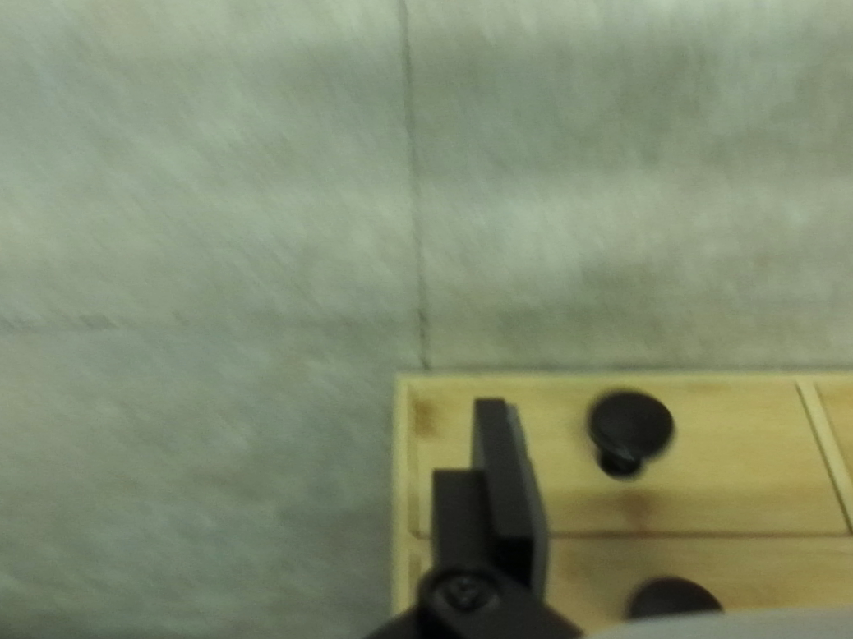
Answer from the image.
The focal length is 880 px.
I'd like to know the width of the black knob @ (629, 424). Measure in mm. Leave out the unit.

31

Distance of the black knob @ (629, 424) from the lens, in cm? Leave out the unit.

31.7

